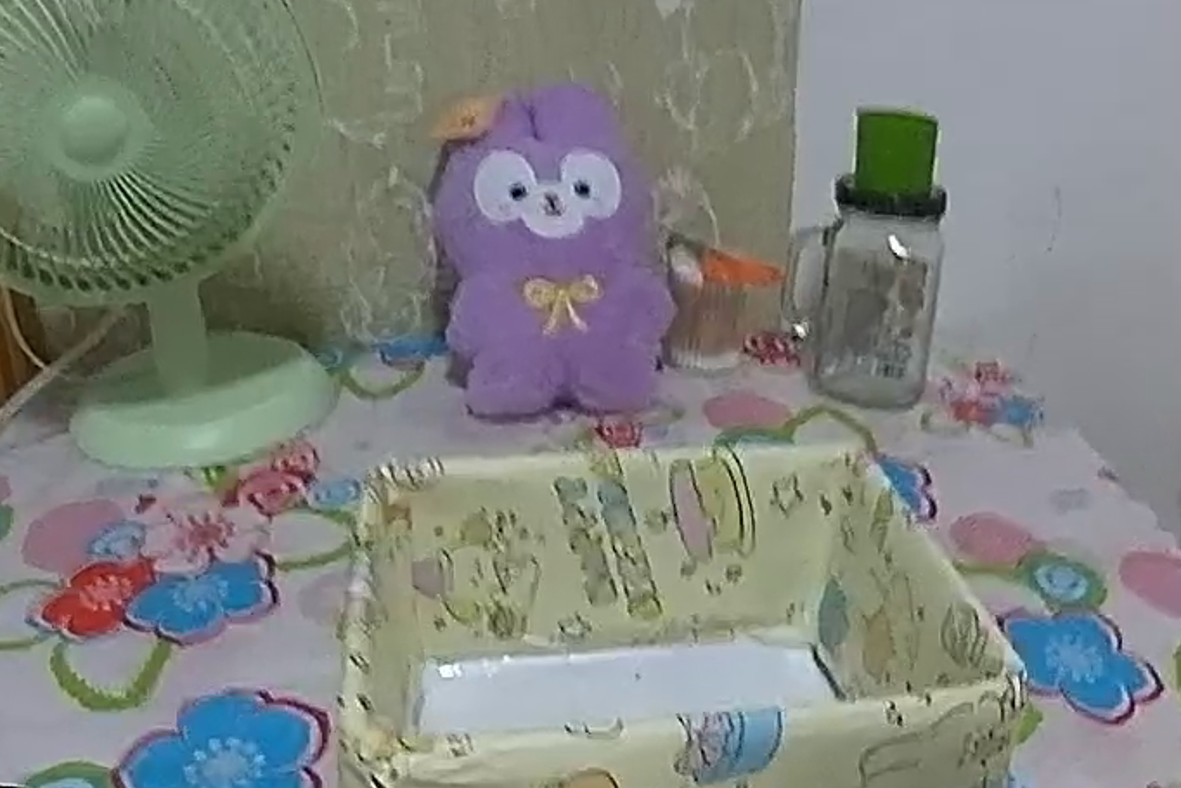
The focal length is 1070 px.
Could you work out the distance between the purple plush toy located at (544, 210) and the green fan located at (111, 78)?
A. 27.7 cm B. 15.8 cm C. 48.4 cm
A. 27.7 cm
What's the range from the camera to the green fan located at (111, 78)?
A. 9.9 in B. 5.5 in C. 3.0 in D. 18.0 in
D. 18.0 in
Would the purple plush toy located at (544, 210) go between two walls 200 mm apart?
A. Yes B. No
A. Yes
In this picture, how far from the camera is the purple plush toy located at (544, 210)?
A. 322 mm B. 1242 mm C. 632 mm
C. 632 mm
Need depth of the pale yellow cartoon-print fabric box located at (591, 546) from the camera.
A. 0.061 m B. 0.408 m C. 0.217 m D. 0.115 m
B. 0.408 m
